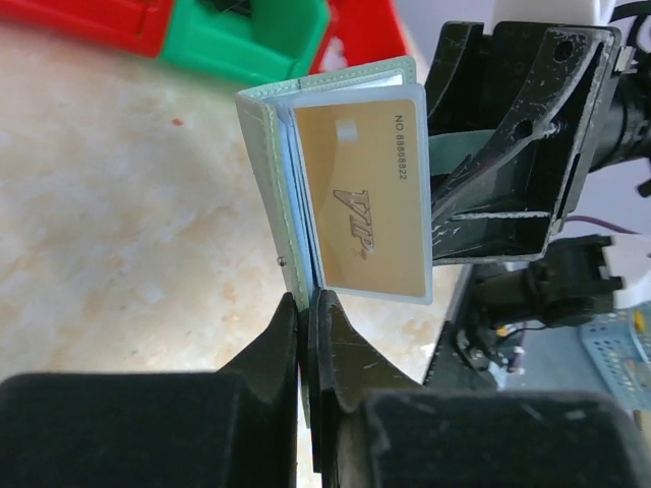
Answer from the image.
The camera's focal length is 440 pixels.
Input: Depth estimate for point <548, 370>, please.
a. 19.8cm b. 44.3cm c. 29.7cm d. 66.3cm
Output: d. 66.3cm
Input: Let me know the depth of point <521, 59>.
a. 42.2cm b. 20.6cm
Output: b. 20.6cm
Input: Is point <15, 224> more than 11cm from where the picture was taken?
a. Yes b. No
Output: a. Yes
